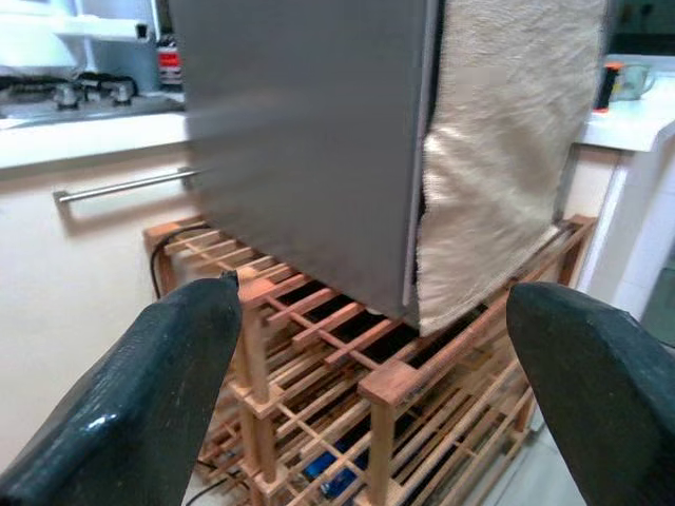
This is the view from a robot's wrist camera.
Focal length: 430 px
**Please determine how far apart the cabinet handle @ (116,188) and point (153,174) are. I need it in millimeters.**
62 mm

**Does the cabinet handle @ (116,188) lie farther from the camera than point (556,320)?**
yes

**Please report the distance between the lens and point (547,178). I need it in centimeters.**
54.3 cm

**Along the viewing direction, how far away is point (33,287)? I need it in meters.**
0.570 m

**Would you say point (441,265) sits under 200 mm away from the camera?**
no

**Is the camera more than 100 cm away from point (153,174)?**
no

